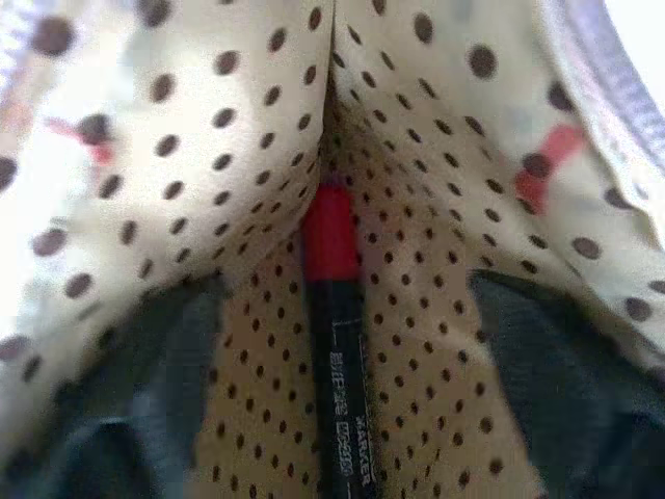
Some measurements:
Operator: Is the surface at (151, 371) out past 4 cm from the camera?
Robot: Yep.
Operator: Judging from the image, how far is the surface at (444, 269) from the surface at (151, 366) (cm)?
Robot: 9.2
Operator: Tell me whether the surface at (134, 115) is closer to the camera than the surface at (369, 299).
Robot: Yep.
Operator: What's the depth to the surface at (151, 366) (cm)?
Robot: 6.3
Operator: Which one is closer to the lens, the surface at (425, 181) or the surface at (364, 71), in this image?
Robot: surface at (364, 71)
